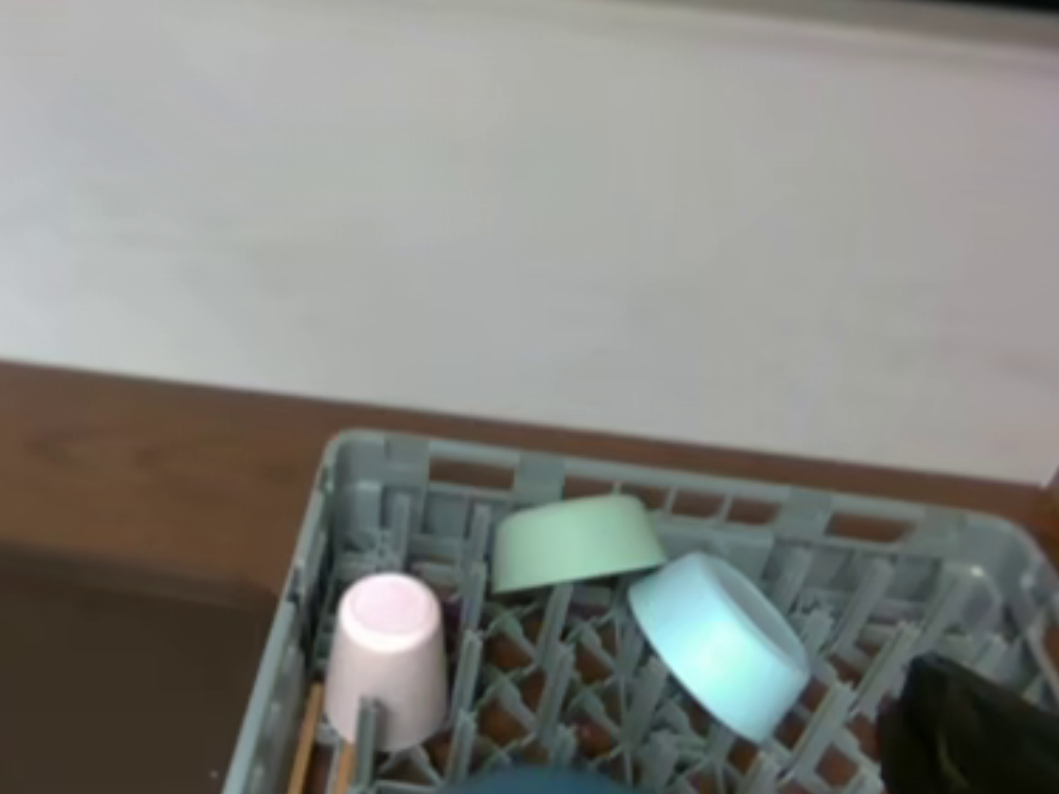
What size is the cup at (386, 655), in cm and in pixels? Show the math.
Real span ≈ 10.1 cm
Opposite edges: (386, 575), (386, 750)
Apparent span = 750 − 575 = 175 px
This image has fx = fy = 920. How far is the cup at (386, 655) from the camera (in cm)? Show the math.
Distance = focal length × real span / apparent span = 920 × 10.1 / 175 = 53.1 cm
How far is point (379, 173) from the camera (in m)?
0.709
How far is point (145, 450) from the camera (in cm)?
76.3
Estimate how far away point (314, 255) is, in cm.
75.5
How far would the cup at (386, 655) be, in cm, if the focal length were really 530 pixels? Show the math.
Distance = focal length × real span / apparent span = 530 × 10.1 / 175 = 30.6 cm
